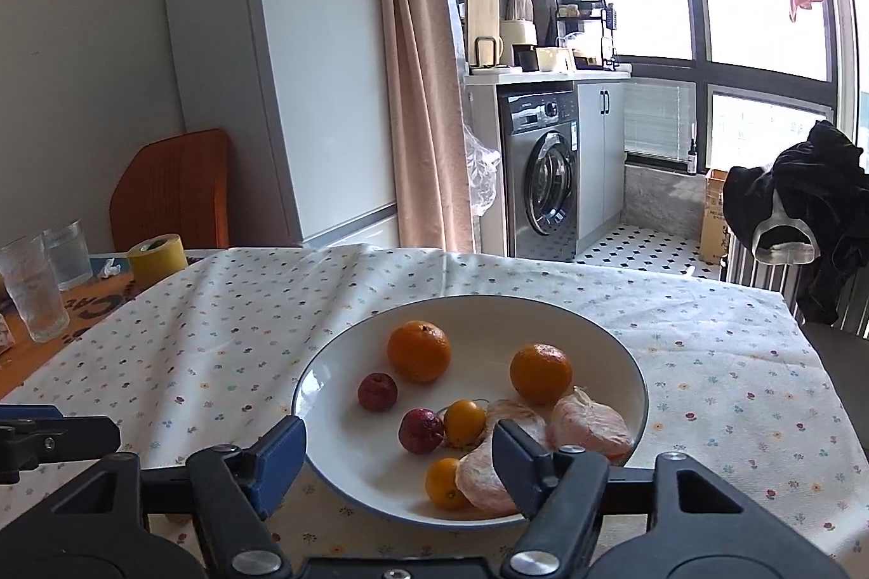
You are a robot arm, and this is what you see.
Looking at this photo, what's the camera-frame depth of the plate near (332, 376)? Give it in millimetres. 312
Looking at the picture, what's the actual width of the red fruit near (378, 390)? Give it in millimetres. 26
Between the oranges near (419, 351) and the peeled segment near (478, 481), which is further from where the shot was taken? oranges
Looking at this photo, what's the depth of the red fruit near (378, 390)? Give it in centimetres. 30.1
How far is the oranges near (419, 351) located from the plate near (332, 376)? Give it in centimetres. 6.0
